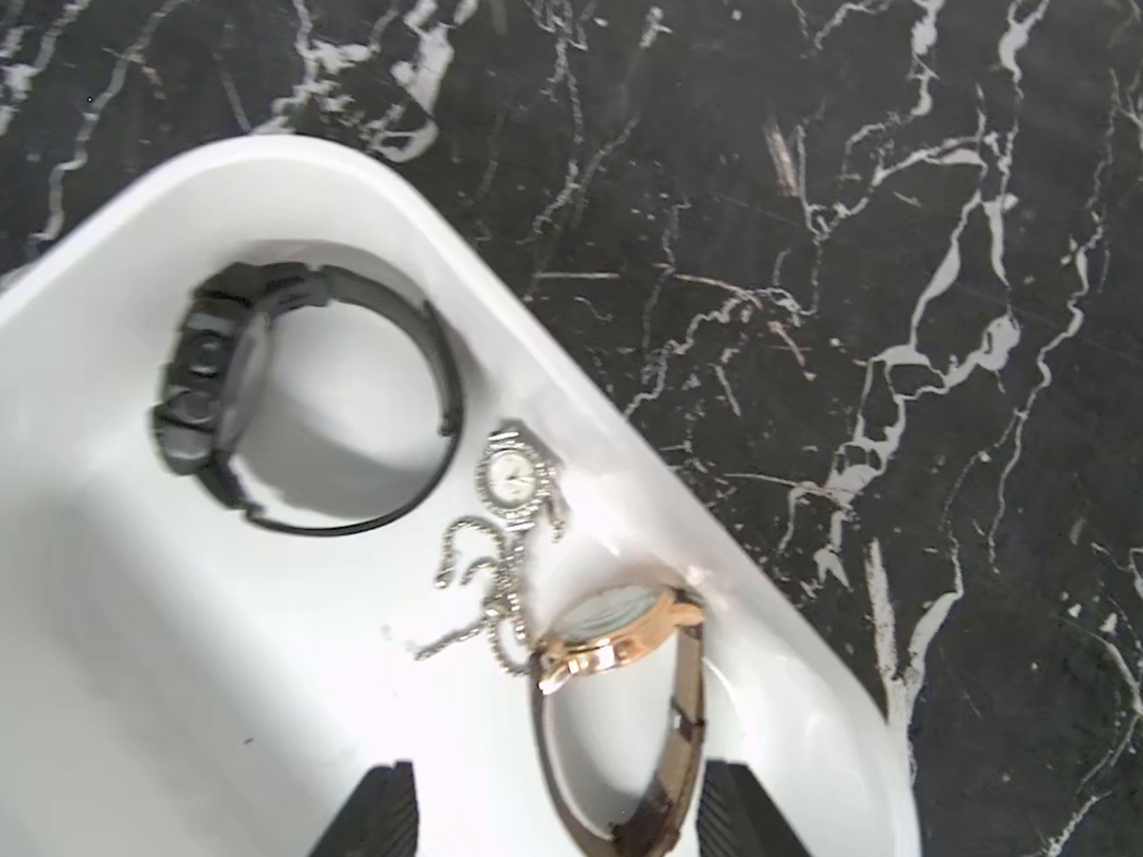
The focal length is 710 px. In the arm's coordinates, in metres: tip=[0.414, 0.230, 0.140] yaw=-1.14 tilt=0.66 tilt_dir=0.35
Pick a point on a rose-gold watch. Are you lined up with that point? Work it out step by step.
Rose-gold watch: pixel (623, 623)
Going straight down, the gripper lands at: (546, 666)
Gap right in the picture: about 0.021 m
Gap up in the picture: about 0.012 m
Picture right, in the arm's axes = (cos(yaw), sin(yaw)) = (cos(-1.14), sin(-1.14)) = (0.418, -0.909)
Picture up, in the arm's axes = (-sin(yaw), cos(yaw)) = (0.909, 0.418)
Move = gap right * picture right + gap up * picture up = 0.021 * (0.418, -0.909) + 0.012 * (0.909, 0.418) = (0.020, -0.014) m
Goal = tip + move = (0.414, 0.230) + (0.020, -0.014) = (0.434, 0.216) m
Length of the move = sqrt(0.020^2 + (-0.014)^2) = 0.024 m
Lined up (within 0.02 m)? 0.024 >= 0.02, so no
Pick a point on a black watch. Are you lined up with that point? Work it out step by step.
Black watch: pixel (202, 417)
Going straight down, the gripper lands at: (546, 666)
Gap right in the picture: about -0.089 m
Gap up in the picture: about 0.061 m
Picture right, in the arm's axes = (cos(yaw), sin(yaw)) = (cos(-1.14), sin(-1.14)) = (0.418, -0.909)
Picture up, in the arm's axes = (-sin(yaw), cos(yaw)) = (0.909, 0.418)
Move = gap right * picture right + gap up * picture up = -0.089 * (0.418, -0.909) + 0.061 * (0.909, 0.418) = (0.018, 0.106) m
Goal = tip + move = (0.414, 0.230) + (0.018, 0.106) = (0.432, 0.336) m
Length of the move = sqrt(0.018^2 + 0.106^2) = 0.108 m
Lined up (within 0.02 m)? 0.108 >= 0.02, so no
